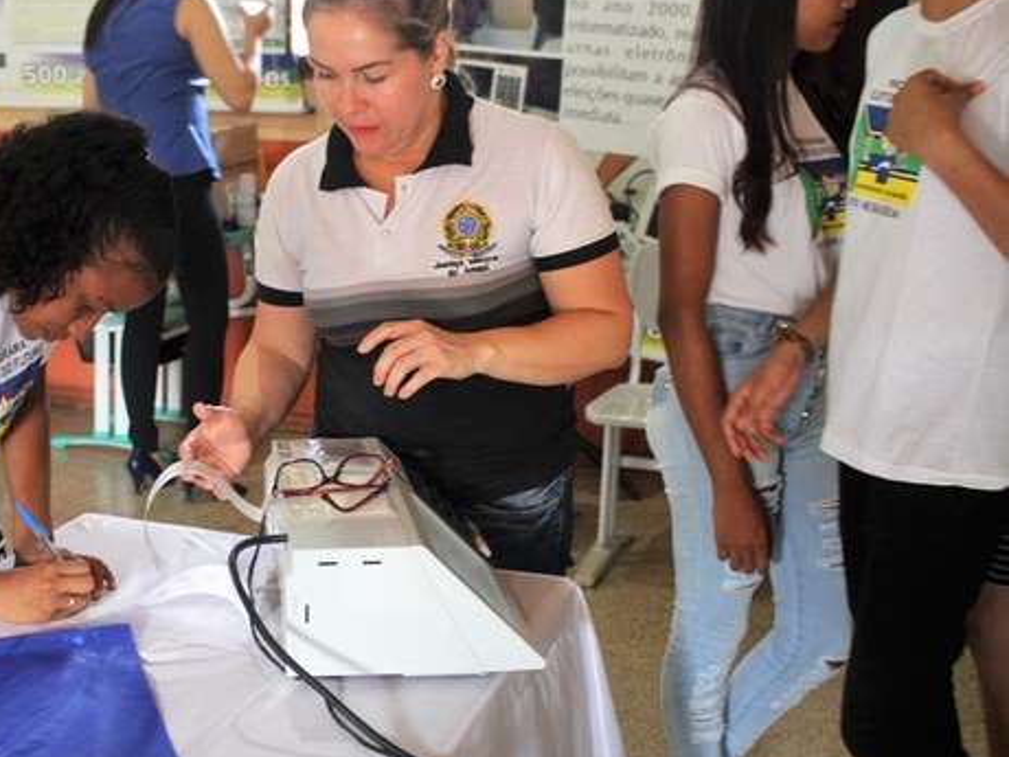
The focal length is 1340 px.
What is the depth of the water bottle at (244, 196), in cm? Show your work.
Opposite edges: (244, 172), (244, 227)
Actual span ≈ 15.8 cm
Span in the image = 227 − 172 = 55 px
Distance from the camera = focal length × actual span / span in the image = 1340 × 15.8 / 55 = 384.9 cm
